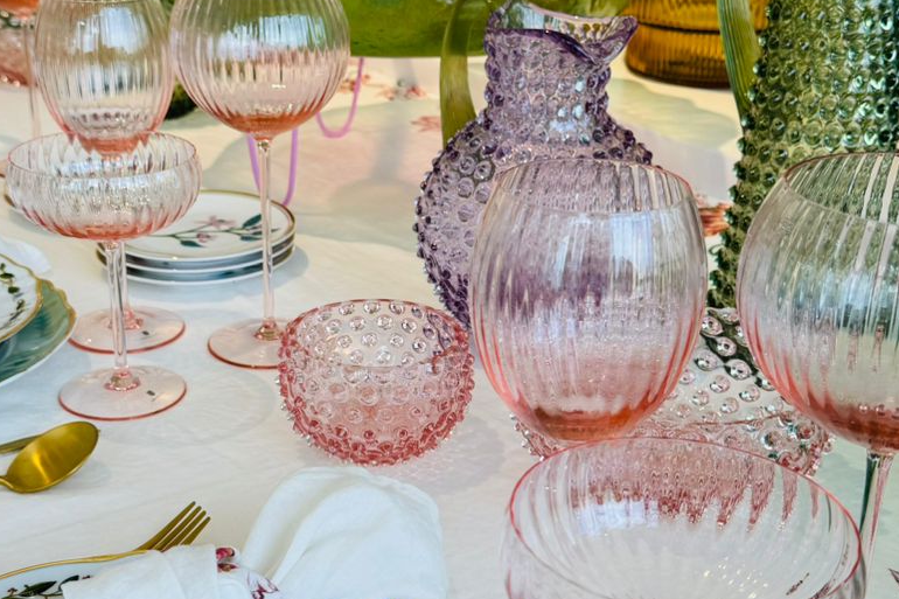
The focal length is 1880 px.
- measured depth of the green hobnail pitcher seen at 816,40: 0.87 m
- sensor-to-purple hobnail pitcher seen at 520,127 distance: 0.91 m
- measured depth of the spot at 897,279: 0.66 m
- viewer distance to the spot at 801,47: 0.88 m
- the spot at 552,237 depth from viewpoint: 0.73 m
